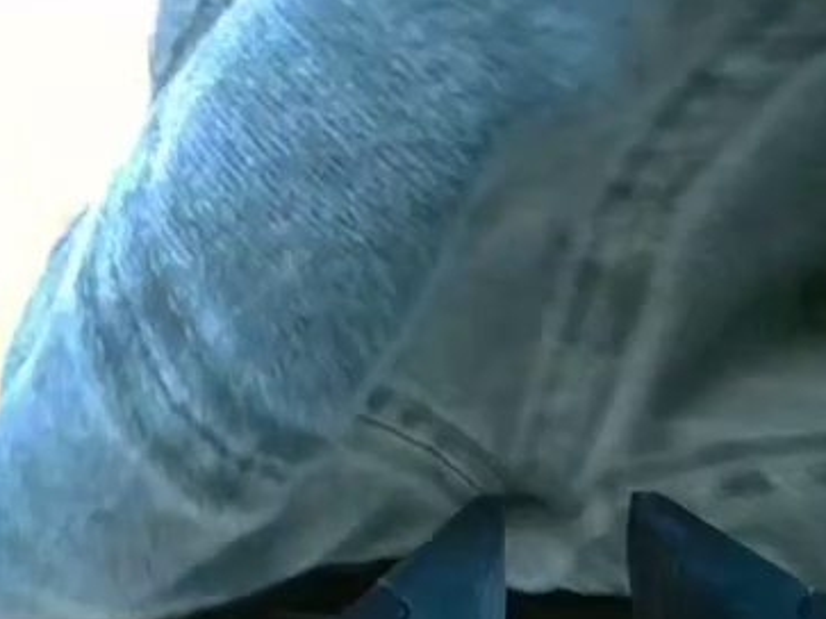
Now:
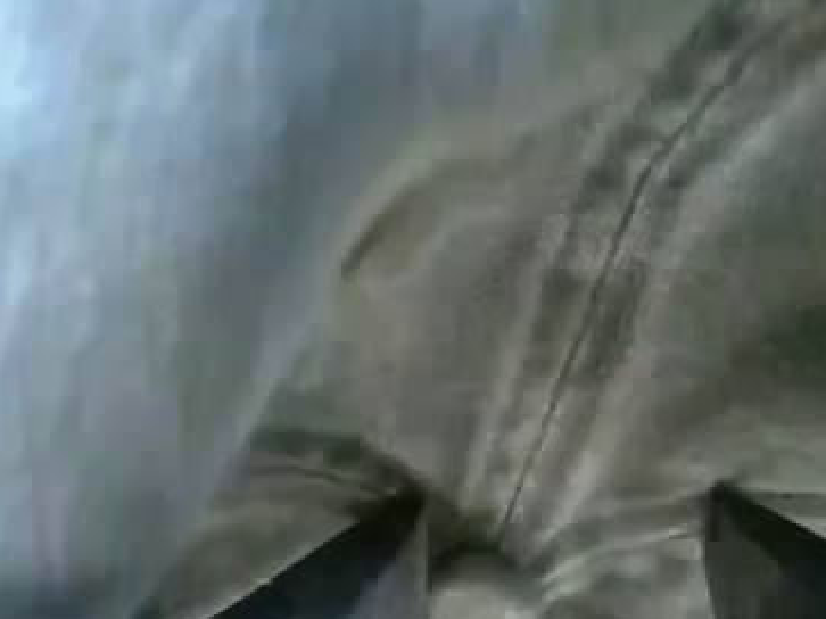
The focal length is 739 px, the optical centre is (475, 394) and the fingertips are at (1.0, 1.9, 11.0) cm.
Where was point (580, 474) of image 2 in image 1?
[605, 432]
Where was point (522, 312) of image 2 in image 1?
[559, 297]
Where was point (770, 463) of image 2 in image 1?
[751, 407]
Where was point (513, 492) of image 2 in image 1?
[553, 450]
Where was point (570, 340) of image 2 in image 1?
[597, 318]
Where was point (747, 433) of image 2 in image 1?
[733, 384]
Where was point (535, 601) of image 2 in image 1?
[572, 542]
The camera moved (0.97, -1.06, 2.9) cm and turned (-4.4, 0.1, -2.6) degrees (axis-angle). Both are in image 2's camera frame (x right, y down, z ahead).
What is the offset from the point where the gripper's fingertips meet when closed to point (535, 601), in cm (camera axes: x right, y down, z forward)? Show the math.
In image 1: (572, 542)
Lens distortion: small
Corrected for the turn = (572, 542) rotated by (4.4, -0.1, 2.6) degrees = (564, 488)
Parallax in y = 488 − 601 = -113 px
Pixels from centre = 488 − 394 = 94 px
Depth = (focal length × move down − pixels from centre × move ahead) ÷ parallax = (739 × (-1.06) − 94 × 2.9) ÷ (-113) = (-783.34 − 272.6) ÷ (-113) = -1055.94 ÷ (-113) = 9.3 cm
Right of the camera = (x − centre x) × depth ÷ focal length = (535 − 475) × 9.3 ÷ 739 = 0.8 cm
Down from the camera = (y − centre y) × depth ÷ focal length = (601 − 394) × 9.3 ÷ 739 = 2.6 cm
From the fingertips = (right, down, depth) − fingertips = (0.8, 2.6, 9.3) − (1.0, 1.9, 11.0) = (-0.2, 0.7, -1.7) cm
Between the fingers? yes
